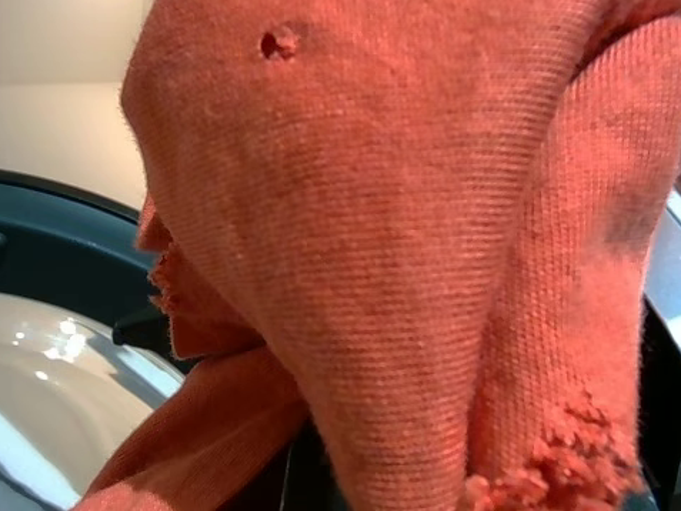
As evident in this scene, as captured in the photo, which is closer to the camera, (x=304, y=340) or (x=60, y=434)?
(x=304, y=340)

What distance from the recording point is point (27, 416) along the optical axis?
301 mm

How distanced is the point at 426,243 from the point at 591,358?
24 mm

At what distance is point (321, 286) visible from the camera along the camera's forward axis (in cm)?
6.1

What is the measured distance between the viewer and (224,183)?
0.066 metres

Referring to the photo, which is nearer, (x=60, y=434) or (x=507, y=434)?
(x=507, y=434)

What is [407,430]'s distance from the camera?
60mm

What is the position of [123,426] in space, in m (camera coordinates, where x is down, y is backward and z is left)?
(0.094, -0.310, 0.119)

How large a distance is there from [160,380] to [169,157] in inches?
10.45

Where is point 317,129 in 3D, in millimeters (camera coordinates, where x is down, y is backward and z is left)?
(-14, -61, 2)

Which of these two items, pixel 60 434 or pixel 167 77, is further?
pixel 60 434

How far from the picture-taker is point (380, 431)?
6.1cm

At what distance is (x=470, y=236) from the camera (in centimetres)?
6.0

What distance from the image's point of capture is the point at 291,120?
0.062 metres

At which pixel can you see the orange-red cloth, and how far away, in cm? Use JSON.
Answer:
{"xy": [433, 244], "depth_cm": 5.9}

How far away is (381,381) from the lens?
2.36 inches
